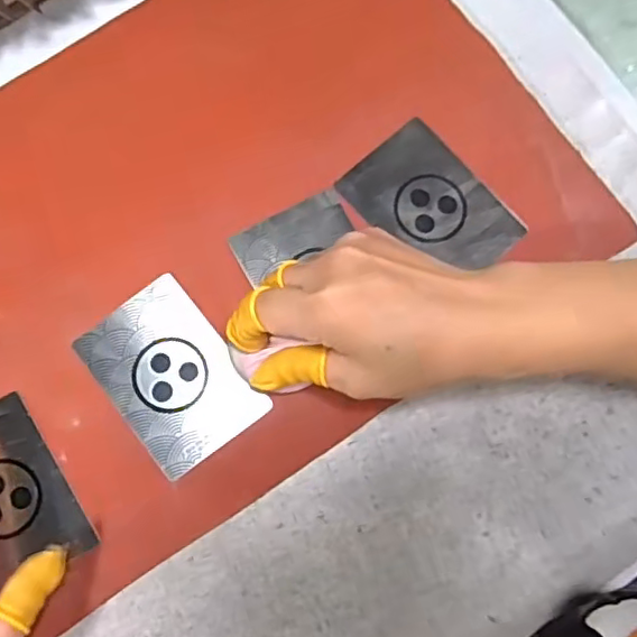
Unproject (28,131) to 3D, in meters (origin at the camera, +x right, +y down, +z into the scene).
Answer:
(-0.156, -0.099, 0.355)

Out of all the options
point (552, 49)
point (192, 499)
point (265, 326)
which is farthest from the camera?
point (552, 49)

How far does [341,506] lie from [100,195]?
0.666 feet

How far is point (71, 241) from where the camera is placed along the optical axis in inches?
13.48

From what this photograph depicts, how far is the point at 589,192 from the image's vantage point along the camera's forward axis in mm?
382

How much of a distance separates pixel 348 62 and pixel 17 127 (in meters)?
0.18

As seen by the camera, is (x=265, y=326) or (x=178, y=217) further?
(x=178, y=217)

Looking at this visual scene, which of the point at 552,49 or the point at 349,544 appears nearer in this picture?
the point at 349,544

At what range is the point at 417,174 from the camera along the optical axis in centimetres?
37.4

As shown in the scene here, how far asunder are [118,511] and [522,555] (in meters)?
0.20

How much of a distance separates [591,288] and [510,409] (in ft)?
0.29

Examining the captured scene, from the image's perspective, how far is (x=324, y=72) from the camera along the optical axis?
38.7 centimetres

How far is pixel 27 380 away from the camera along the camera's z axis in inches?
12.89

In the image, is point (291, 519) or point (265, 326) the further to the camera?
point (291, 519)

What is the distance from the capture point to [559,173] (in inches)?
15.07

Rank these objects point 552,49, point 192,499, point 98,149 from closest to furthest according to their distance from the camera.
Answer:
point 192,499 < point 98,149 < point 552,49

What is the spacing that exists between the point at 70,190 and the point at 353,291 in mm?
171

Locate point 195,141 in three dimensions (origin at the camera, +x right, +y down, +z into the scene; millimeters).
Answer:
(-68, -95, 370)

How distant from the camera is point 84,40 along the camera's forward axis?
0.38 metres

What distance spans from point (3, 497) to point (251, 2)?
0.990 ft

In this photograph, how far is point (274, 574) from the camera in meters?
0.33

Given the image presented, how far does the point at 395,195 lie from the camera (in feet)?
1.21

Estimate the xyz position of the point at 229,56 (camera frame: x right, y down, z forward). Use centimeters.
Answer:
(-5.2, -14.7, 38.9)
